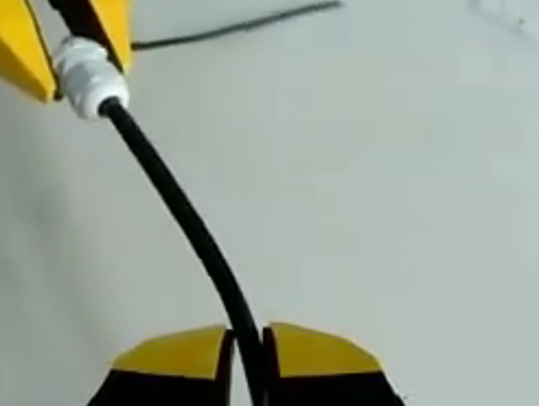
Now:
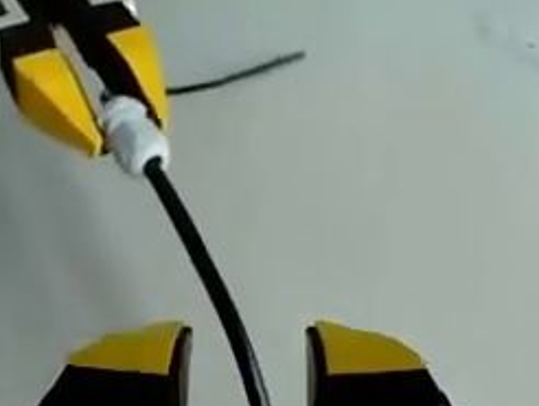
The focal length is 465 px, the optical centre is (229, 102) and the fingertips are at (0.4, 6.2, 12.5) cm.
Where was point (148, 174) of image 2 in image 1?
[109, 115]
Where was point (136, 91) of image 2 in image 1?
[98, 33]
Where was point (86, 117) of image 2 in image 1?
[39, 58]
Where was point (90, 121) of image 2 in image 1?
[44, 63]
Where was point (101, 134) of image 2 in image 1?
[55, 77]
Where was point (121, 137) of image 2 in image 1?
[76, 79]
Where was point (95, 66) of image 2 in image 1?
[59, 8]
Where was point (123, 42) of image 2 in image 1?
out of view
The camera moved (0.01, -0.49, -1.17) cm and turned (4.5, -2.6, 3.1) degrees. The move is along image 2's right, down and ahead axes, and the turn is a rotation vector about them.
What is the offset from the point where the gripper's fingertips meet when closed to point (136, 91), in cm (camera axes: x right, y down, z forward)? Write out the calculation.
Match in image 1: (98, 33)
Lens distortion: too large to triangulate
Depth by eye ≈ 18.2 cm
Right of the camera = (x - centre x) * depth / focal length = (136 - 229) * 18.2 / 465 = -3.6 cm
Down from the camera = (y - centre y) * depth / focal length = (91 - 102) * 18.2 / 465 = -0.4 cm
From the fingertips = (right, down, depth) - fingertips = (-3.6, -0.4, 18.2) - (0.4, 6.2, 12.5) = (-4.0, -6.6, 5.7) cm
Would closing now pinch that exact spot? no
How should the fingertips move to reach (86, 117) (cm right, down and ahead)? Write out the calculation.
Match in image 1: (39, 58)
Lens distortion: too large to triangulate
Depth by eye ≈ 17.0 cm
Right of the camera ≈ -5.4 cm
Down from the camera ≈ 0.6 cm
From the fingertips = (right, down, depth) - fingertips = (-5.4, 0.6, 17.0) - (0.4, 6.2, 12.5) = (-5.8, -5.6, 4.5) cm
Would closing now pinch that exact spot? no
